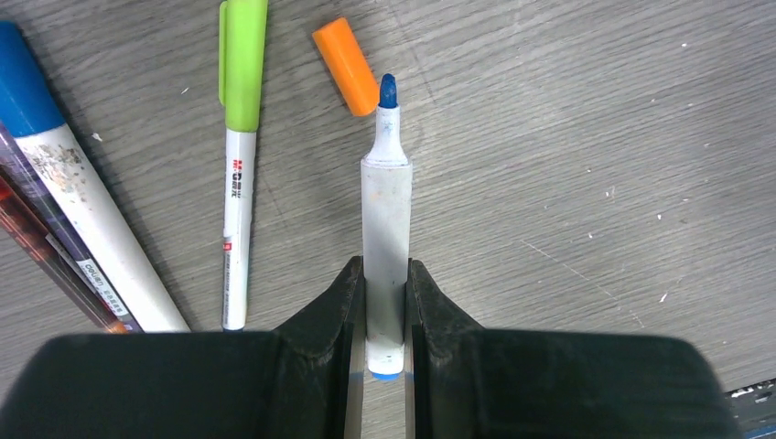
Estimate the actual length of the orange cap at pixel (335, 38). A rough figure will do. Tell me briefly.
About 3 centimeters, I think.
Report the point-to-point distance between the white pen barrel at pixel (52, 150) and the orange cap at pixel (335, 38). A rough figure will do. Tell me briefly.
Somewhere around 10 centimeters.
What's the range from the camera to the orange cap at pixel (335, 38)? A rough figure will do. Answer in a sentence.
It's 12 centimeters away.
